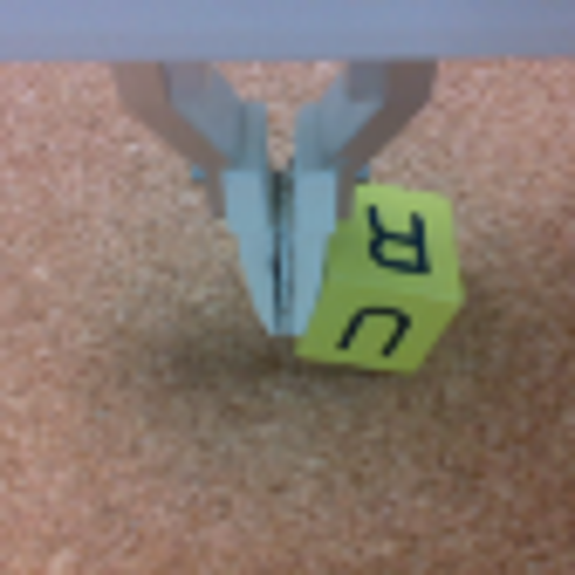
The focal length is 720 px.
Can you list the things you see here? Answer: I can see a grey gripper, a yellow-green block with black markings, and a speckled brown surface.
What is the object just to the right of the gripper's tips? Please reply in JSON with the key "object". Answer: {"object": "yellow-green block with black markings"}
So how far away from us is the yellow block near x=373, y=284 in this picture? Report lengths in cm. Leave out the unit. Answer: 17
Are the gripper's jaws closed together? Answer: Yes, the two jaws are closed together.
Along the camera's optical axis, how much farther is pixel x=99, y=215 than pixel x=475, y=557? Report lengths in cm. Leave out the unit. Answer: 8
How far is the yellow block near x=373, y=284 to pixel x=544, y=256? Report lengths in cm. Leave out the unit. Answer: 7
